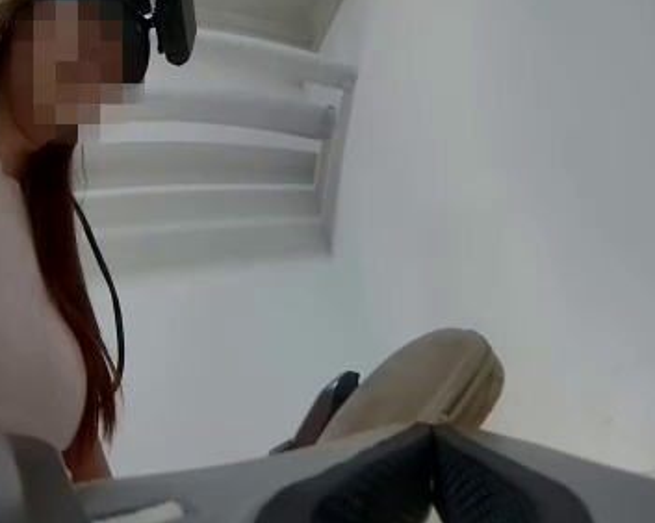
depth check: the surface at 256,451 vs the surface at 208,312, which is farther The surface at 208,312
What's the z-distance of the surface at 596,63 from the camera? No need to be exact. 0.25 meters
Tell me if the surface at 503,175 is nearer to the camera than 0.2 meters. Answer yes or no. No
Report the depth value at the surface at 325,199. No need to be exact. 1.24 meters
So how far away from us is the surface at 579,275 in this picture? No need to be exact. 0.30 meters
